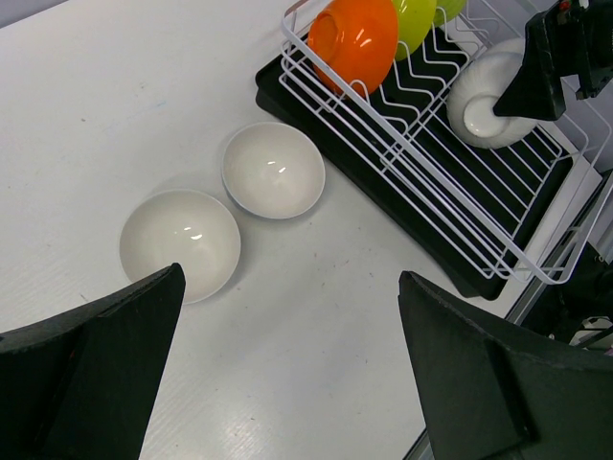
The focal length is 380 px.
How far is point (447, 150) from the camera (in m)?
0.500
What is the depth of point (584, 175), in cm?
60.0
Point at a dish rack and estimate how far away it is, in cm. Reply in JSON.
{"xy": [484, 200], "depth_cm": 50.0}
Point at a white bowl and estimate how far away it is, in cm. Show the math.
Position in the image: (273, 172)
Endpoints: (223, 160), (324, 180)
Apparent size = √((324 − 223)² + (180 − 160)²) = 103 px
Physical size ≈ 11.6 cm
Depth = focal length × physical size ÷ apparent size = 380 × 11.6 ÷ 103 = 42.8 cm
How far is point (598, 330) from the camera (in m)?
0.544
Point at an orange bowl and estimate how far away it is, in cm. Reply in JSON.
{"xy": [354, 33], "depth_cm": 38.3}
